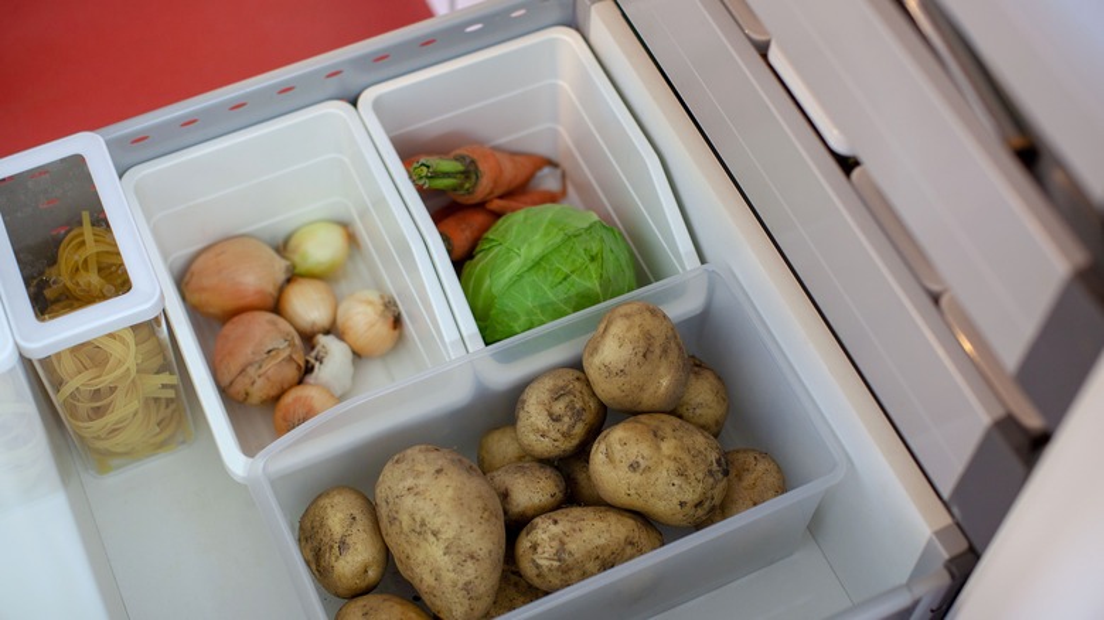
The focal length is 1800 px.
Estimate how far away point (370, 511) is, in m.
1.097
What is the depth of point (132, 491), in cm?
119.2
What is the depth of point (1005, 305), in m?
0.879
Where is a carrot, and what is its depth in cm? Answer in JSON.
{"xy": [476, 173], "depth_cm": 125.8}
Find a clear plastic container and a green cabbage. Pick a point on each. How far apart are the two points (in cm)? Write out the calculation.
Clear plastic container: at (491, 406), depth ≈ 115.5 cm
Green cabbage: at (544, 269), depth ≈ 118.7 cm
Difference across the image ≈ 9.5 cm
Depth difference = 118.7 - 115.5 = 3.2 cm
Straight-line distance = √(difference across the image² + depth difference²) = √(9.5² + 3.2²) = 10.0 cm
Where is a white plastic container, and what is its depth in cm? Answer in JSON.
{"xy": [269, 213], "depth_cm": 127.6}
